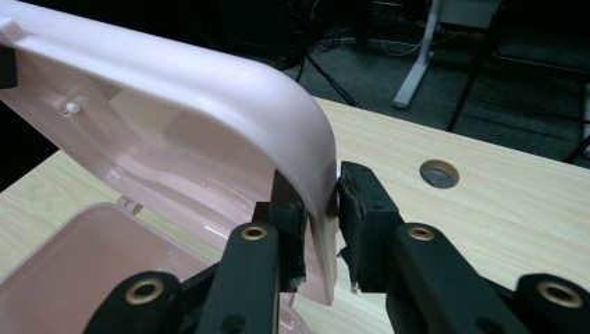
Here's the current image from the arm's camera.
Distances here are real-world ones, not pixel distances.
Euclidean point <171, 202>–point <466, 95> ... 122 cm
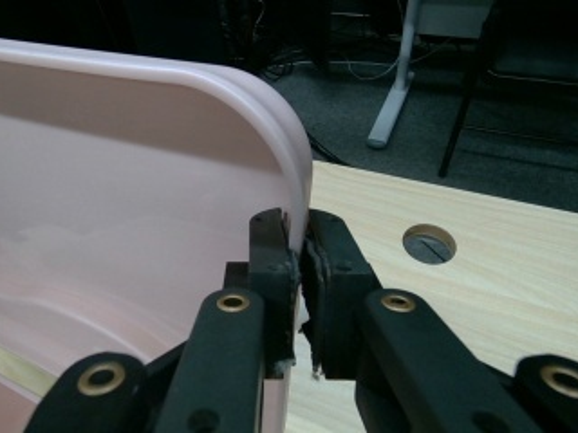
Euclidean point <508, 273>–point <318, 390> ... 20 cm
